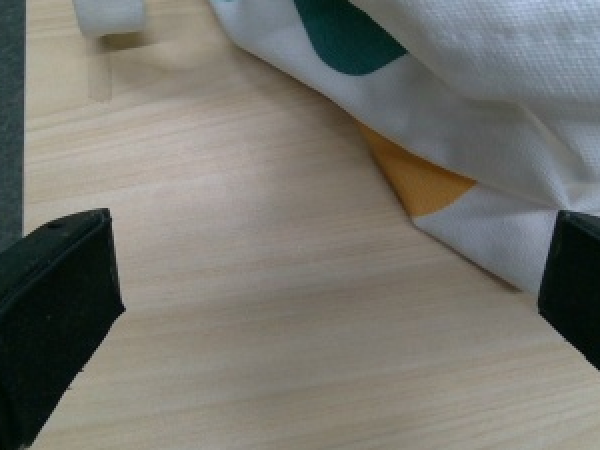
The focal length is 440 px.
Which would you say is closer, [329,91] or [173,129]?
[329,91]

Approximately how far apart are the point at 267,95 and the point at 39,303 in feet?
0.422

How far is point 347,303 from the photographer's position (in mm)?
151

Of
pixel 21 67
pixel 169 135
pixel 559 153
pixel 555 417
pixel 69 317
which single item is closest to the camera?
pixel 69 317

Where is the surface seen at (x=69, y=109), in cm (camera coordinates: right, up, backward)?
(-9.4, 4.7, -17.5)

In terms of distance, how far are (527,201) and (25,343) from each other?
0.426 feet

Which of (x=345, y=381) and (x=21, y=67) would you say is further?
(x=21, y=67)

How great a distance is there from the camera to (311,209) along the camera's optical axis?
0.160 m

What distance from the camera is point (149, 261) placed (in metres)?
0.157

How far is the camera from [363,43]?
0.432ft

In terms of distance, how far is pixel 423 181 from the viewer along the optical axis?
0.479 feet

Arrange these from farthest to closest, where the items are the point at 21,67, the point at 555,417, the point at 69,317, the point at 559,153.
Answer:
1. the point at 21,67
2. the point at 555,417
3. the point at 559,153
4. the point at 69,317

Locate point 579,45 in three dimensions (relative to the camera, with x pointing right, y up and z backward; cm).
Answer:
(5.1, 3.3, -8.0)

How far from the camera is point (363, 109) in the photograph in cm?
13.8

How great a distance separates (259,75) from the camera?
0.177m

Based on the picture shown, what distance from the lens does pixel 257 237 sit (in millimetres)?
158

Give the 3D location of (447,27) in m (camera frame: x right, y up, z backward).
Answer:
(0.029, 0.040, -0.086)

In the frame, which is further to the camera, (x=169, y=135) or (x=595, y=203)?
(x=169, y=135)

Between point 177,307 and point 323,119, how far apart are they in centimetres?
8.9

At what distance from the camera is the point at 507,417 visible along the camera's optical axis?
0.456 feet

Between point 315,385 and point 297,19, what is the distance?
12.2 cm

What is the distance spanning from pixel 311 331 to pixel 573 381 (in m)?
0.087

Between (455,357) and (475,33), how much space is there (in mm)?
103
